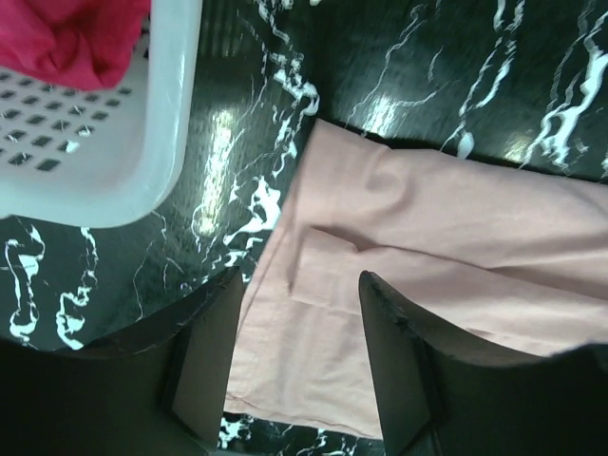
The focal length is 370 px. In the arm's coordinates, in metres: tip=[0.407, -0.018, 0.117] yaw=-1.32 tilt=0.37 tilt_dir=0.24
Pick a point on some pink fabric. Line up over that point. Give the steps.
Pink fabric: at (72, 43)
Going straight down, the gripper lands at: (301, 192)
Offset right in the image: about -0.111 m
Offset up in the image: about 0.082 m
Image right, in the arm's axes = (cos(yaw), sin(yaw)) = (cos(-1.32), sin(-1.32)) = (0.248, -0.969)
Image up, in the arm's axes = (-sin(yaw), cos(yaw)) = (0.969, 0.248)
Move = offset right * image right + offset up * image up = -0.111 * (0.248, -0.969) + 0.082 * (0.969, 0.248) = (0.052, 0.128) m
Target = tip + move = (0.407, -0.018) + (0.052, 0.128) = (0.459, 0.110) m
Length of the move = sqrt(0.052^2 + 0.128^2) = 0.138 m
Lined up before moving (within 0.02 m)? 0.138 >= 0.02, so no
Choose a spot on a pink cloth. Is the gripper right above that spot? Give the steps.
Pink cloth: at (499, 249)
Going straight down, the gripper lands at: (301, 192)
Offset right in the image: about 0.131 m
Offset up in the image: about -0.034 m
Image right, in the arm's axes = (cos(yaw), sin(yaw)) = (cos(-1.32), sin(-1.32)) = (0.248, -0.969)
Image up, in the arm's axes = (-sin(yaw), cos(yaw)) = (0.969, 0.248)
Move = offset right * image right + offset up * image up = 0.131 * (0.248, -0.969) + (-0.034) * (0.969, 0.248) = (0.000, -0.135) m
Target = tip + move = (0.407, -0.018) + (0.000, -0.135) = (0.407, -0.153) m
Length of the move = sqrt(0.000^2 + (-0.135)^2) = 0.135 m
Lined up (within 0.02 m)? 0.135 >= 0.02, so no
